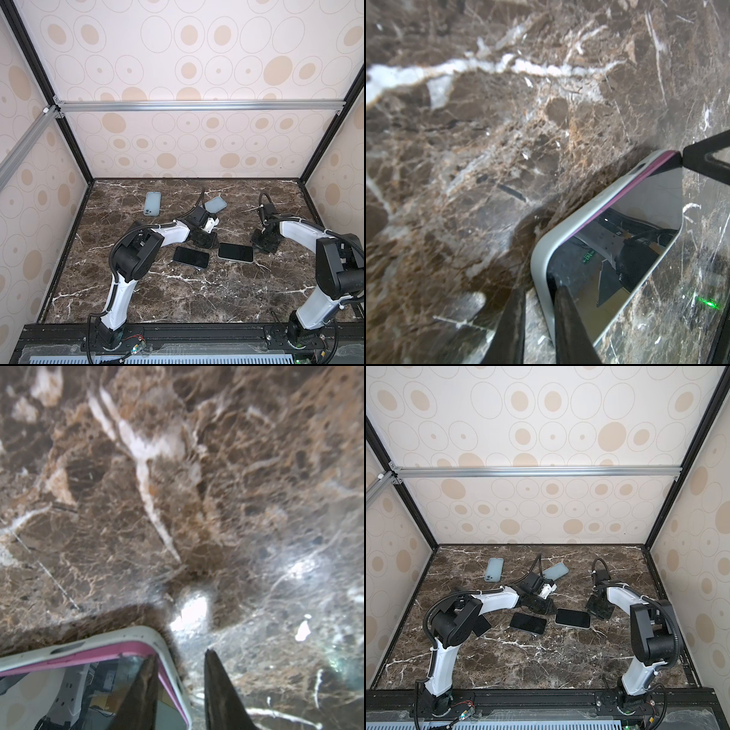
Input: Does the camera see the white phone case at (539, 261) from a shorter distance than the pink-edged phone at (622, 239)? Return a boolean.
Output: true
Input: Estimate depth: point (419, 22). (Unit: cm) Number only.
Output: 7
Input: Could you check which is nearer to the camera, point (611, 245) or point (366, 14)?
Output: point (366, 14)
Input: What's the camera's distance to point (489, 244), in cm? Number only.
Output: 9
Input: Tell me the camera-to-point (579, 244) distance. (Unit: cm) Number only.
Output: 10
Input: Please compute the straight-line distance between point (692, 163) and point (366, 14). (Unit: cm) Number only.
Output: 20
